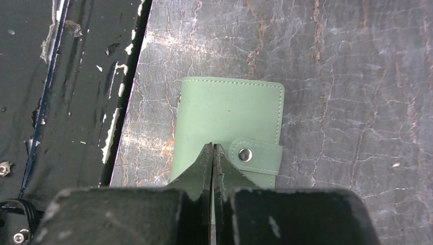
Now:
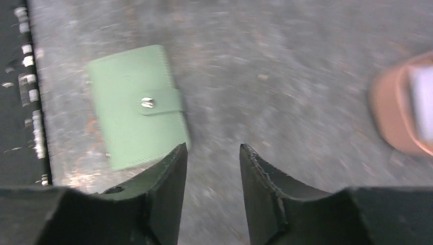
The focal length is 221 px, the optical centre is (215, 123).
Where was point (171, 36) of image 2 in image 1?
[301, 75]
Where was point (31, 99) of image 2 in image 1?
[119, 94]
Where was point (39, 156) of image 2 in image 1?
[103, 160]
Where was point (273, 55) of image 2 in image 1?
[423, 143]
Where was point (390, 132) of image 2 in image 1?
out of view
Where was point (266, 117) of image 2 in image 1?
[380, 218]
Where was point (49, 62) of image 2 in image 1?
[152, 58]
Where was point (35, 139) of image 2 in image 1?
[107, 140]
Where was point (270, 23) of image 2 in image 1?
out of view
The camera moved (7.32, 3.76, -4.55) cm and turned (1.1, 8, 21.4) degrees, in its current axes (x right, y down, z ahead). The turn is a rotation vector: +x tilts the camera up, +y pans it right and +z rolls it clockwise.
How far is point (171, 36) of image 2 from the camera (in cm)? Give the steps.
Same point in image 1: (301, 75)
Lens distortion: small
Without the rotation = (301, 75) rotated by (-1.1, -8, -21.4) degrees = (246, 60)
Disparity in x = 246 - 171 = 75 px
Pixels from centre = 246 - 215 = 31 px
Depth = (focal length * move right - pixels from centre * move ahead) / disparity = (221 * 7.32 - 31 * (-4.55)) / 75 = (1617.72 - (-141.05)) / 75 = 1758.77 / 75 = 23.5 cm
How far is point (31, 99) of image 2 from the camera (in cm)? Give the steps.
Same point in image 1: (119, 94)
Lens distortion: small
Without the rotation = (119, 94) rotated by (-1.1, -8, -21.4) degrees = (77, 142)
Disparity in x = 77 - 31 = 46 px
Pixels from centre = 77 - 215 = -138 px
Depth = (focal length * move right - pixels from centre * move ahead) / disparity = (221 * 7.32 - (-138) * (-4.55)) / 46 = (1617.72 - 627.9) / 46 = 989.82 / 46 = 21.5 cm
